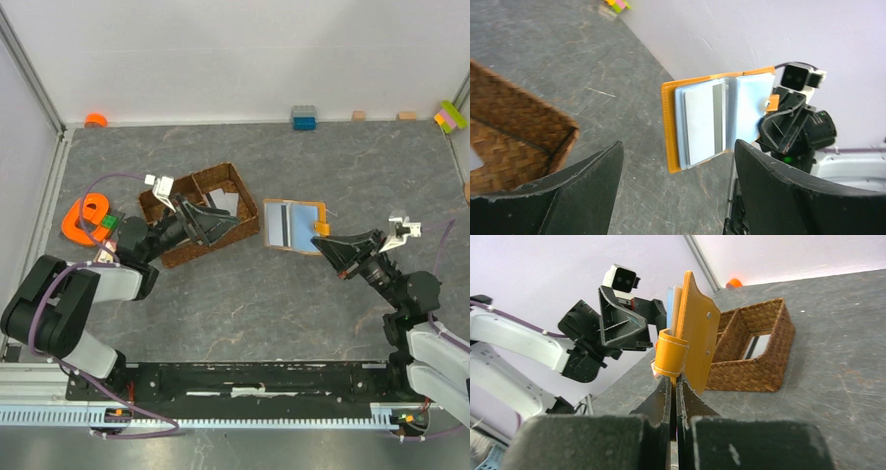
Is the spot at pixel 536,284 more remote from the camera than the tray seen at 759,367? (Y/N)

Y

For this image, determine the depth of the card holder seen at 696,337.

About 14.4 cm

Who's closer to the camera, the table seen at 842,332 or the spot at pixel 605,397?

The table seen at 842,332

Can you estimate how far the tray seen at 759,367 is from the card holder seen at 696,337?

About 23.4 cm

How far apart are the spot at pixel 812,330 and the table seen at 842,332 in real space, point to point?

About 5.5 cm

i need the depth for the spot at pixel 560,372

About 41.1 cm

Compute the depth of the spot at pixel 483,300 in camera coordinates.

About 39.7 cm

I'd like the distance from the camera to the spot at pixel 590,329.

About 39.6 cm

